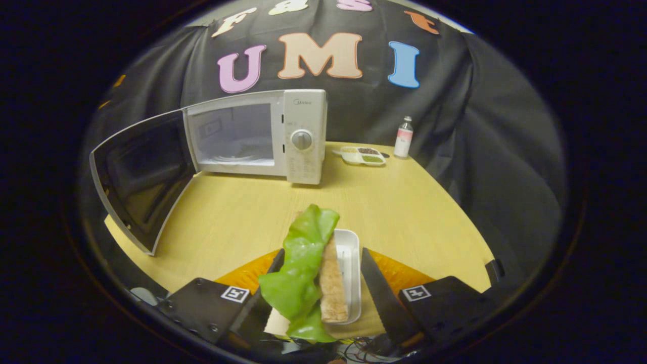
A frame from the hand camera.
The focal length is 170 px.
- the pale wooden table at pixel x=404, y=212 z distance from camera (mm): 352
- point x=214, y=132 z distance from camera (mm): 369
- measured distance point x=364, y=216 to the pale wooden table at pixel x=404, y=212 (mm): 107
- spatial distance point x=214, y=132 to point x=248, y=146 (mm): 121
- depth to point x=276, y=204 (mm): 350
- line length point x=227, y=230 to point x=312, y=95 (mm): 351
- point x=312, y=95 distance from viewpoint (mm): 288
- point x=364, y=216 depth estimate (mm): 336
